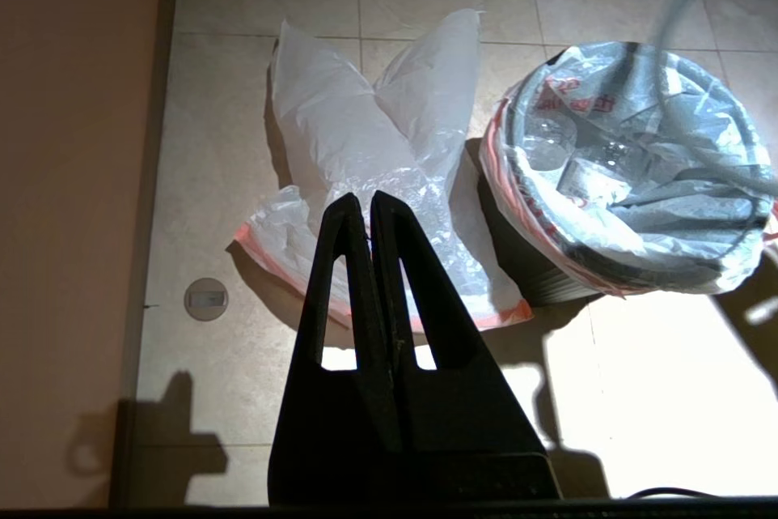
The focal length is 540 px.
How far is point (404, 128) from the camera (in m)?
0.693
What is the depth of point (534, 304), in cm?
70.2
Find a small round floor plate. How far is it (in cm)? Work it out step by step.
Position in the image: (205, 299)
Opposite edges: (183, 299), (227, 299)
Size in the image = 227 - 183 = 44 px
Actual size ≈ 6.2 cm
Depth = focal length * actual size / size in the image = 540 * 6.2 / 44 = 76.1 cm
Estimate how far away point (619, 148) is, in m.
0.644
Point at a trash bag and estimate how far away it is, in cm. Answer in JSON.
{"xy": [629, 192], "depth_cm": 66.3}
